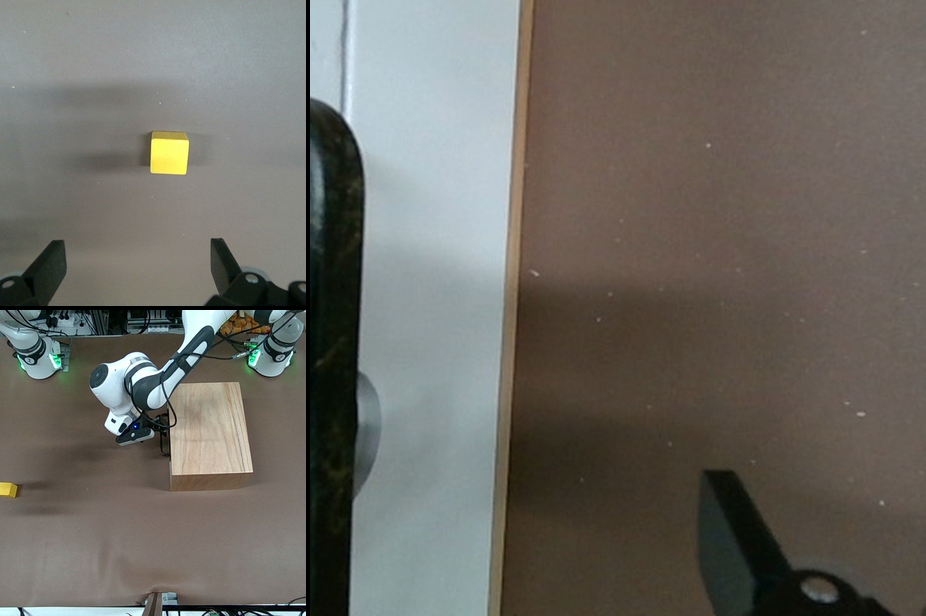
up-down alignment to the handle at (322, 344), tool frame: up 0.047 m
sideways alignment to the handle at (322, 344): left 0.028 m
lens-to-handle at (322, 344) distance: 0.126 m
